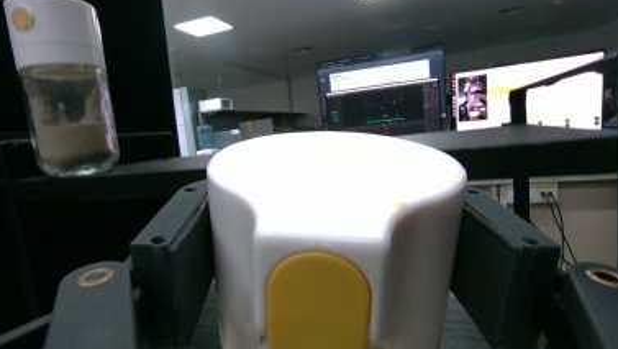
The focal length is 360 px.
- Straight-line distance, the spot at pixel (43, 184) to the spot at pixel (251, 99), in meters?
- Approximately 6.16 m.
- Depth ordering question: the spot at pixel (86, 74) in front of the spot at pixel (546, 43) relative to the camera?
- Yes.
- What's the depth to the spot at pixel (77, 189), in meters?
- Approximately 0.21 m.
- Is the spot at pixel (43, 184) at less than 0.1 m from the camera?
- No.
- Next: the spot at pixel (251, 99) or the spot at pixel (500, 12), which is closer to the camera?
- The spot at pixel (500, 12).
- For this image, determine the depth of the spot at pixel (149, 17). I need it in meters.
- Approximately 1.25 m.
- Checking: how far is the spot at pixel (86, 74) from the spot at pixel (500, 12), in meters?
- Approximately 5.59 m.
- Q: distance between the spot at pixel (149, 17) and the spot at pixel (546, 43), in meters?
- Approximately 6.11 m.
